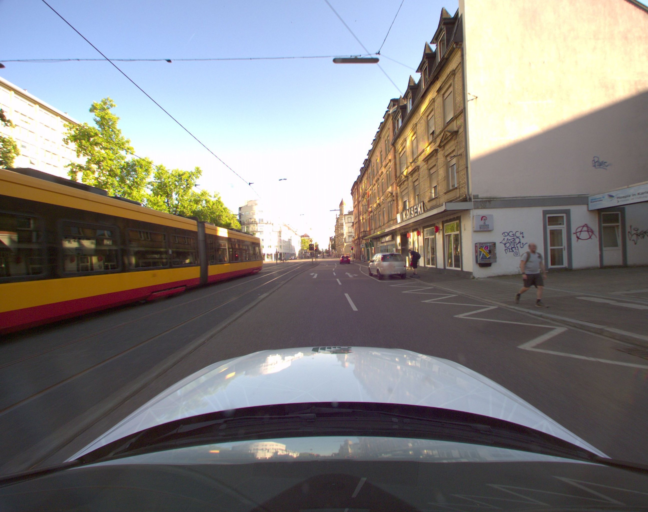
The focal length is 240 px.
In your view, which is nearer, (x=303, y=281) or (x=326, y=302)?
(x=326, y=302)

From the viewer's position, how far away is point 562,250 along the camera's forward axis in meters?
12.7

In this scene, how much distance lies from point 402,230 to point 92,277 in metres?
21.8

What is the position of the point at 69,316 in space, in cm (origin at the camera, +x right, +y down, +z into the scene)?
(-597, 140, 559)

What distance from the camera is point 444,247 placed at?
15.4 meters

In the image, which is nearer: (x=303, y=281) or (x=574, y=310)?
(x=574, y=310)

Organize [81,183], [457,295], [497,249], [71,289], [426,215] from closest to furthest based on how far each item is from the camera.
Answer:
[71,289]
[81,183]
[457,295]
[497,249]
[426,215]

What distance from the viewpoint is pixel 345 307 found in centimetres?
696

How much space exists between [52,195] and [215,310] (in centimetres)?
425

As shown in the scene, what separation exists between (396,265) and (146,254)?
1193 cm

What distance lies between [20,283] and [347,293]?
823cm

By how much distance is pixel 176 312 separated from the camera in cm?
656

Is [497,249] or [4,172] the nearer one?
[4,172]

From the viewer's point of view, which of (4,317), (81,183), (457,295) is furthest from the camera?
(457,295)

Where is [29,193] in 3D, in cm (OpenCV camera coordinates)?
(-597, -120, 483)

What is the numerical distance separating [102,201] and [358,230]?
47364 mm

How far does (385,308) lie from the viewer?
688 centimetres

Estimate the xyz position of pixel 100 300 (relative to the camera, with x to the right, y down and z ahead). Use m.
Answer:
(-5.87, 1.17, 6.23)

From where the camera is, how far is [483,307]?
21.9 ft

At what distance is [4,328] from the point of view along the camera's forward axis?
4.35 m

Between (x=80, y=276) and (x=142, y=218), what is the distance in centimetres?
272

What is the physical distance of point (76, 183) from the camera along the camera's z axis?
622 cm

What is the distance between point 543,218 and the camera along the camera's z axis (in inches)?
495
